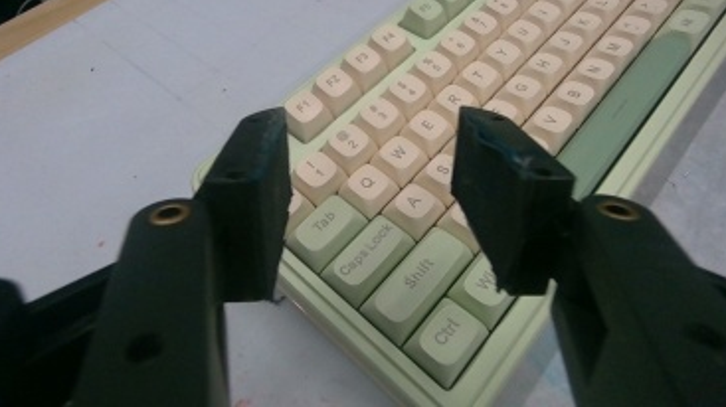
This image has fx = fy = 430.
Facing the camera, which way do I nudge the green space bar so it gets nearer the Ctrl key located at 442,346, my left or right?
Right.

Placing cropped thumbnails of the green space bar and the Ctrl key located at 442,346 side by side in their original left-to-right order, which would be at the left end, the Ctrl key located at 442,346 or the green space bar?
The Ctrl key.

